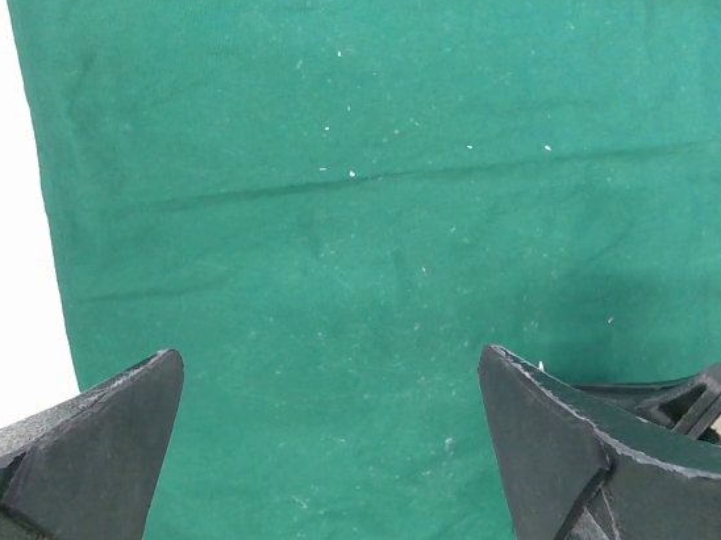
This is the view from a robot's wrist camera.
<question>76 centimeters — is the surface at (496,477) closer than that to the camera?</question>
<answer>yes</answer>
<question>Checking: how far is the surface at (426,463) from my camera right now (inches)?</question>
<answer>13.7 inches</answer>
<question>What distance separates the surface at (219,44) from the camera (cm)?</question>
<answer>29.7 centimeters</answer>
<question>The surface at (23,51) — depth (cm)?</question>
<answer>28.4 centimeters</answer>
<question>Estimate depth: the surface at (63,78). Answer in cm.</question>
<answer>28.8 centimeters</answer>
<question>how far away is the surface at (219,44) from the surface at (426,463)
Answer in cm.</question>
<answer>29.7 centimeters</answer>
